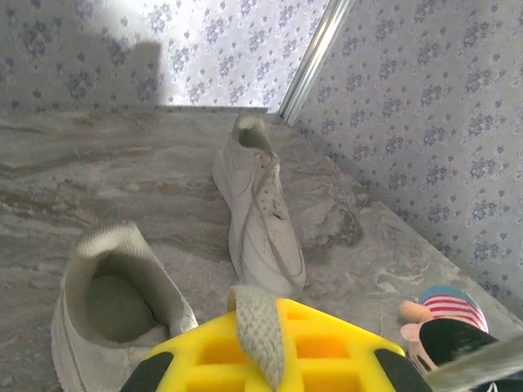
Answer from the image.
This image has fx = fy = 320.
Prompt: Find: distance between gripper tips and the shoe at (120, 305). Measure in centimeters. No need to be exact.
Response: About 20 cm.

